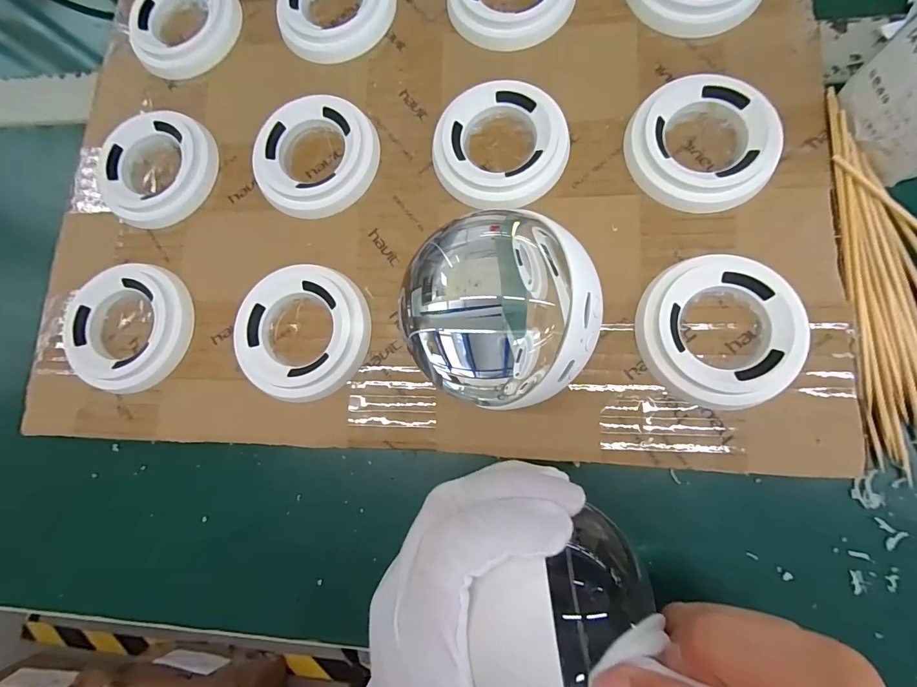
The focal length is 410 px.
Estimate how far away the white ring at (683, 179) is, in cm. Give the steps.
Endpoints: (623, 143), (783, 143)
True size ≈ 8.0 cm
Apparent size = 783 − 623 = 160 px
Distance = focal length × true size ÷ apparent size = 410 × 8.0 ÷ 160 = 20.5 cm
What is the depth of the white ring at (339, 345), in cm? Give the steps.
Endpoints: (301, 264), (301, 403)
True size ≈ 7.3 cm
Apparent size = 403 − 264 = 139 px
Distance = focal length × true size ÷ apparent size = 410 × 7.3 ÷ 139 = 21.5 cm
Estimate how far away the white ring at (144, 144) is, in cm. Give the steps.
Endpoints: (97, 169), (219, 169)
True size ≈ 7.2 cm
Apparent size = 219 − 97 = 122 px
Distance = focal length × true size ÷ apparent size = 410 × 7.2 ÷ 122 = 24.2 cm
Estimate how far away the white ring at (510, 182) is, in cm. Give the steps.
Endpoints: (432, 144), (570, 144)
True size ≈ 7.4 cm
Apparent size = 570 − 432 = 138 px
Distance = focal length × true size ÷ apparent size = 410 × 7.4 ÷ 138 = 22.0 cm
